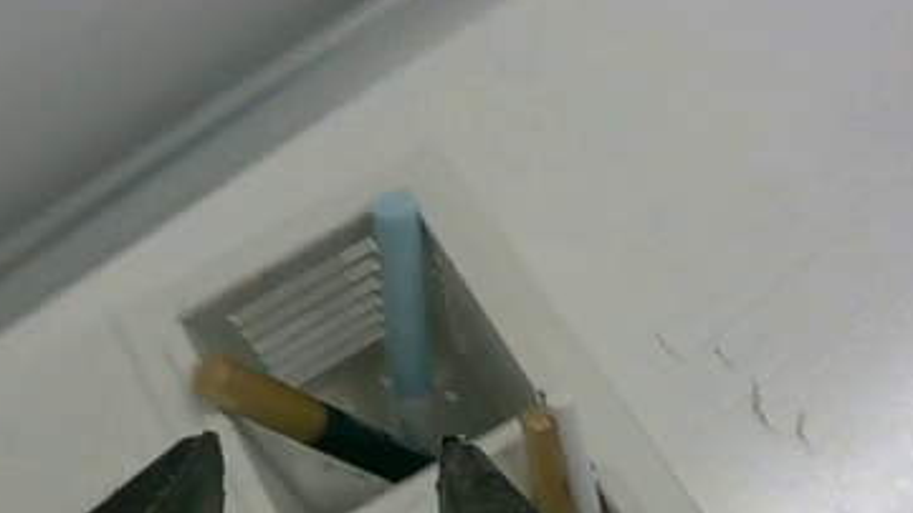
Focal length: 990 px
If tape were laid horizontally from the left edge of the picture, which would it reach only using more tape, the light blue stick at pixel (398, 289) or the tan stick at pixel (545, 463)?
the tan stick
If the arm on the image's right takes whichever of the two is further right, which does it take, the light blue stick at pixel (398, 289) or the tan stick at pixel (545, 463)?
the tan stick
